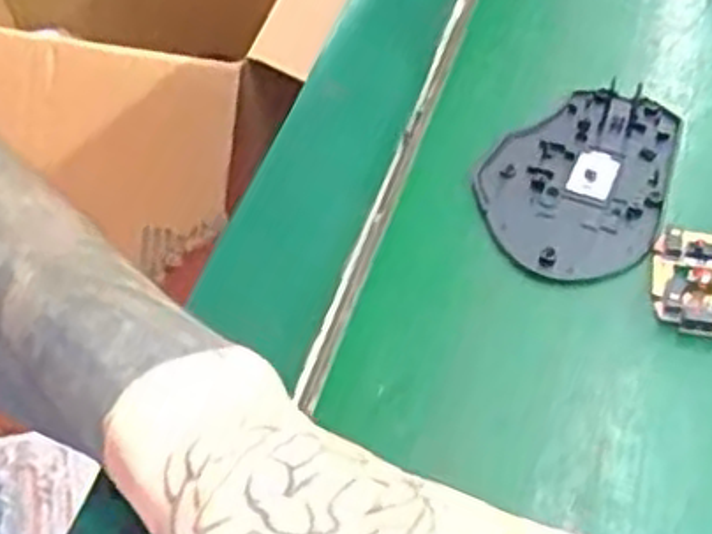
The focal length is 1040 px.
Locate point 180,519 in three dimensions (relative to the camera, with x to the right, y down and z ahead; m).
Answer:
(-0.043, 0.062, 0.258)

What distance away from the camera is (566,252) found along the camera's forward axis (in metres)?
0.39

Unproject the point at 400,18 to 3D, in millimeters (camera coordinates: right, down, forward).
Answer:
(22, -118, 492)

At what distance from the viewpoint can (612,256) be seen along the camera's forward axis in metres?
0.39

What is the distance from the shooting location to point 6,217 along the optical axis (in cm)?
32.9

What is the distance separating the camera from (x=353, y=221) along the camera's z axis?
1.541 ft

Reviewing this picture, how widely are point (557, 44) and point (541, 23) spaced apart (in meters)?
0.02

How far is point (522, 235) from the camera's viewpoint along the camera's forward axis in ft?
1.30

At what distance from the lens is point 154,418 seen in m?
0.27

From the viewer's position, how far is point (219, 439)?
0.873 ft

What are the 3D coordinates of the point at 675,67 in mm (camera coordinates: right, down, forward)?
(146, -90, 465)

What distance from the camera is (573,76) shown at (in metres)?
0.46

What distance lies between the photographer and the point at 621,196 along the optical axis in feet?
1.34
